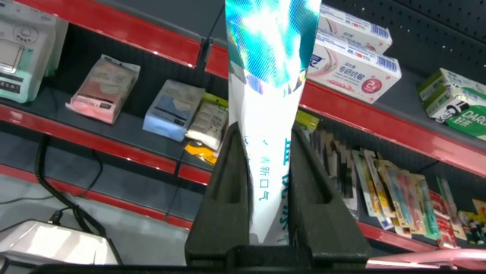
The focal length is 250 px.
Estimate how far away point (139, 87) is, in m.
0.767
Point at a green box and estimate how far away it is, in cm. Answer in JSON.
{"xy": [452, 95], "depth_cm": 38.6}
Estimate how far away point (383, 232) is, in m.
0.749
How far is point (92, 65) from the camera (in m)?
0.753
